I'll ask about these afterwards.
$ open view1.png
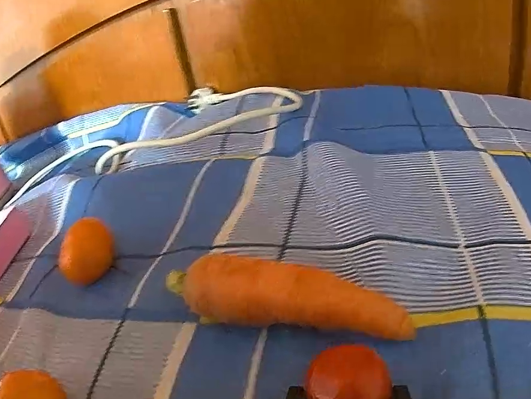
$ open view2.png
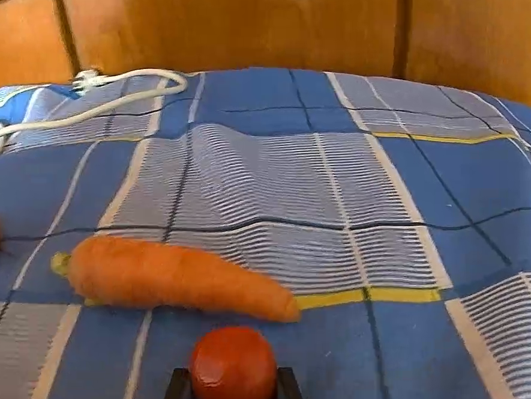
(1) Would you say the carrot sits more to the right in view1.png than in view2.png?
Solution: yes
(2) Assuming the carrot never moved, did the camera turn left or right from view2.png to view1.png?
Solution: left
